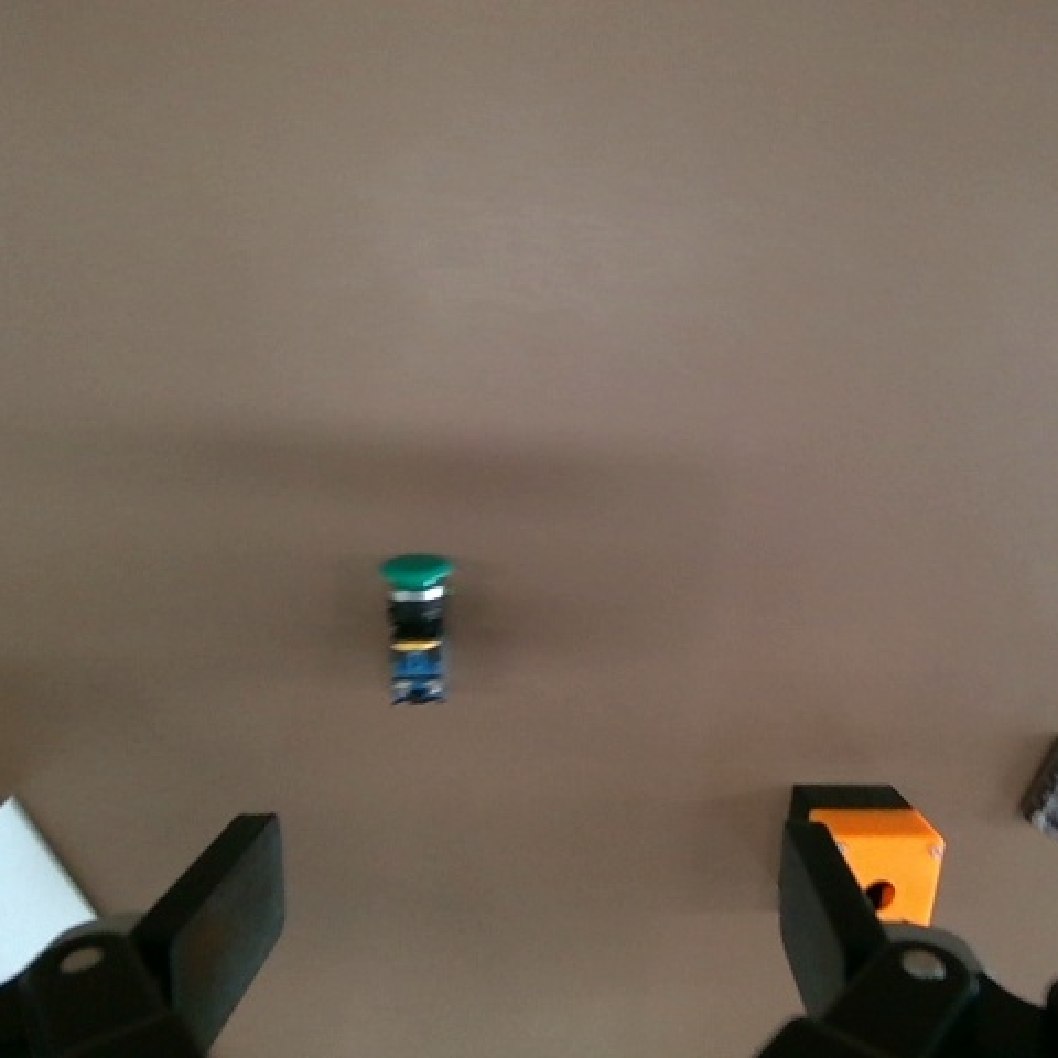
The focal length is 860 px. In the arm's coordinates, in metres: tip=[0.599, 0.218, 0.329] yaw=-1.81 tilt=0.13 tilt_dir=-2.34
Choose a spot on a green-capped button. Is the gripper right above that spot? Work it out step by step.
Green-capped button: at (406, 571)
Spot straight below the gripper: (503, 531)
Offset right in the image ≈ -0.054 m
Offset up in the image ≈ -0.016 m
Image right, in the arm's axes = (cos(yaw), sin(yaw)) = (cos(-1.81), sin(-1.81)) = (-0.237, -0.972)
Image up, in the arm's axes = (-sin(yaw), cos(yaw)) = (0.972, -0.237)
Move = offset right * image right + offset up * image up = -0.054 * (-0.237, -0.972) + (-0.016) * (0.972, -0.237) = (-0.003, 0.056) m
New position = tip + move = (0.599, 0.218) + (-0.003, 0.056) = (0.596, 0.274) m
Distance to move = sqrt((-0.003)^2 + 0.056^2) = 0.056 m
Lined up (within 0.02 m)? 0.056 >= 0.02, so no
